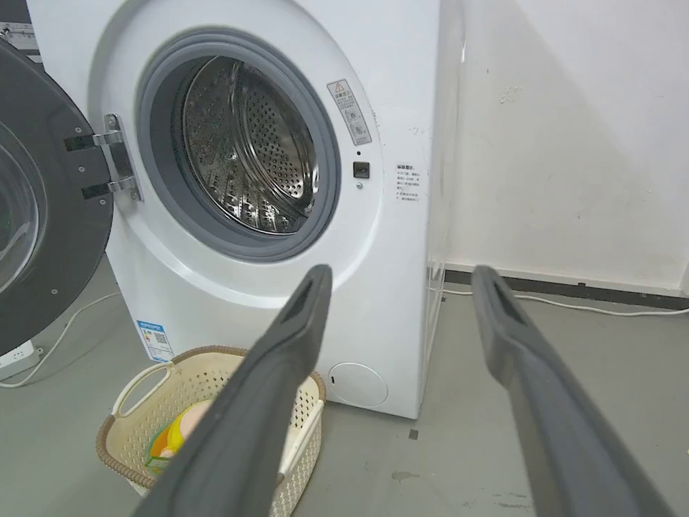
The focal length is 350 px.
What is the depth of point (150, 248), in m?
0.614
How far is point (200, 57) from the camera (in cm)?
47.4
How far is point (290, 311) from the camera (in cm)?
9.4
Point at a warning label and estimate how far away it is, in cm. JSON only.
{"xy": [338, 87], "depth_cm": 43.2}
